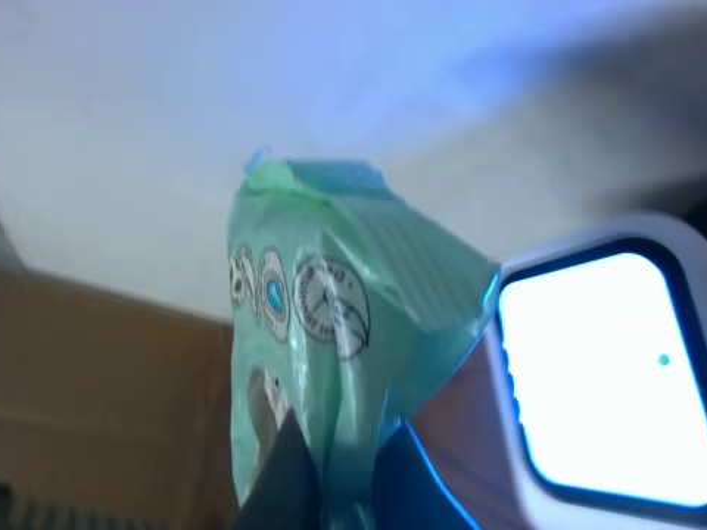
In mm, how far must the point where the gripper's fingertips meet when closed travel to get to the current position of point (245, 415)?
22

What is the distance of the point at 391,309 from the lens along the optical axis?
71 mm

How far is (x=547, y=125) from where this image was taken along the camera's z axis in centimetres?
19.2

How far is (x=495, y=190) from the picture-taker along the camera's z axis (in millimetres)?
244

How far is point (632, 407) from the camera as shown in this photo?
0.153 m

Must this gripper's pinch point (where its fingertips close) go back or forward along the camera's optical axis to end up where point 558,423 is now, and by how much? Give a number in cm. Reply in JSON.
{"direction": "forward", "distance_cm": 7.9}

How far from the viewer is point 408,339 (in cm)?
7.1

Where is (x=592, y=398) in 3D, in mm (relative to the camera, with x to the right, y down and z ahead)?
(80, 45, 164)

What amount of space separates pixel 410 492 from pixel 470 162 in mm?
189

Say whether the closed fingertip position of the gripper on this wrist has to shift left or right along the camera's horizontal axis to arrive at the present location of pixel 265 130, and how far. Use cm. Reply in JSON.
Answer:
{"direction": "left", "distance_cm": 3.9}

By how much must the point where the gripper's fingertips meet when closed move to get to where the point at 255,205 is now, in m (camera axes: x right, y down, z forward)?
(-0.016, -0.047, 0.005)

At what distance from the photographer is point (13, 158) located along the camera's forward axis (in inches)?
13.64

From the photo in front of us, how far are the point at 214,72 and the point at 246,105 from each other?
0.022 m

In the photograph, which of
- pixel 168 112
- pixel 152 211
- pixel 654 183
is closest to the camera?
pixel 654 183

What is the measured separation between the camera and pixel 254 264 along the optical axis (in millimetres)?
98

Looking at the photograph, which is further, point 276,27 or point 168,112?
point 168,112

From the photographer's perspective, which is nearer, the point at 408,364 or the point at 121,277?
the point at 408,364

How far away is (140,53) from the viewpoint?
20.3cm

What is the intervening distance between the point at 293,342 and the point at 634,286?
0.122 metres

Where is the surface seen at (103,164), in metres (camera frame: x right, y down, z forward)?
(-0.172, -0.070, 0.320)

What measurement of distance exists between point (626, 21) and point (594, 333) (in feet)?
0.318

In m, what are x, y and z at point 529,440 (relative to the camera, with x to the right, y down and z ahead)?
(0.066, 0.067, 0.184)

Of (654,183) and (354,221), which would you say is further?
(654,183)

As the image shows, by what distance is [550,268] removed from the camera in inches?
7.00

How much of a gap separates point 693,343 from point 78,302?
34.29 inches

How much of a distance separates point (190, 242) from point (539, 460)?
35.2 cm

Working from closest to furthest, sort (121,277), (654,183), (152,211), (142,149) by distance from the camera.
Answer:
(654,183)
(142,149)
(152,211)
(121,277)
